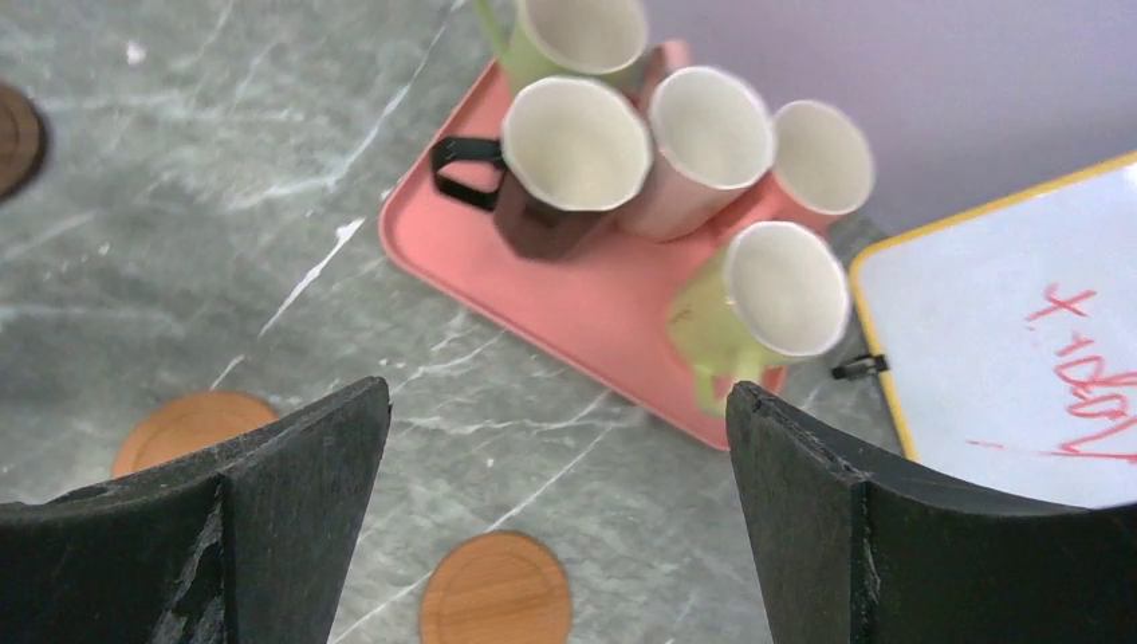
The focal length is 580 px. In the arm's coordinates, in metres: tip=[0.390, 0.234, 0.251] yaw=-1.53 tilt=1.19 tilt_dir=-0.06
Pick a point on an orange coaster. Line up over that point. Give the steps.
Orange coaster: pixel (495, 597)
Going straight down, the gripper lands at: (477, 460)
Offset right in the picture ~ 0.015 m
Offset up in the picture ~ -0.081 m
Picture right, in the arm's axes = (cos(yaw), sin(yaw)) = (cos(-1.53), sin(-1.53)) = (0.041, -0.999)
Picture up, in the arm's axes = (-sin(yaw), cos(yaw)) = (0.999, 0.041)
Move = offset right * picture right + offset up * picture up = 0.015 * (0.041, -0.999) + (-0.081) * (0.999, 0.041) = (-0.080, -0.018) m
Target = tip + move = (0.390, 0.234) + (-0.080, -0.018) = (0.310, 0.216) m
Length of the move = sqrt((-0.080)**2 + (-0.018)**2) = 0.082 m
Lined up before moving (within 0.02 m)? 0.082 >= 0.02, so no
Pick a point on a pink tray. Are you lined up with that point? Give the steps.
Pink tray: pixel (582, 305)
Going straight down, the gripper lands at: (477, 460)
Offset right in the picture ~ 0.068 m
Offset up in the picture ~ 0.109 m
Picture right, in the arm's axes = (cos(yaw), sin(yaw)) = (cos(-1.53), sin(-1.53)) = (0.041, -0.999)
Picture up, in the arm's axes = (-sin(yaw), cos(yaw)) = (0.999, 0.041)
Move = offset right * picture right + offset up * picture up = 0.068 * (0.041, -0.999) + 0.109 * (0.999, 0.041) = (0.112, -0.063) m
Target = tip + move = (0.390, 0.234) + (0.112, -0.063) = (0.502, 0.171) m
Length of the move = sqrt(0.112**2 + (-0.063)**2) = 0.129 m
Lined up (within 0.02 m)? 0.129 >= 0.02, so no
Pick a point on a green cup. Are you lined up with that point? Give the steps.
Green cup: pixel (578, 36)
Going straight down, the gripper lands at: (477, 460)
Offset right in the picture ~ 0.043 m
Offset up in the picture ~ 0.260 m
Picture right, in the arm's axes = (cos(yaw), sin(yaw)) = (cos(-1.53), sin(-1.53)) = (0.041, -0.999)
Picture up, in the arm's axes = (-sin(yaw), cos(yaw)) = (0.999, 0.041)
Move = offset right * picture right + offset up * picture up = 0.043 * (0.041, -0.999) + 0.260 * (0.999, 0.041) = (0.262, -0.032) m
Target = tip + move = (0.390, 0.234) + (0.262, -0.032) = (0.652, 0.202) m
Length of the move = sqrt(0.262**2 + (-0.032)**2) = 0.264 m
Lined up (within 0.02 m)? 0.264 >= 0.02, so no
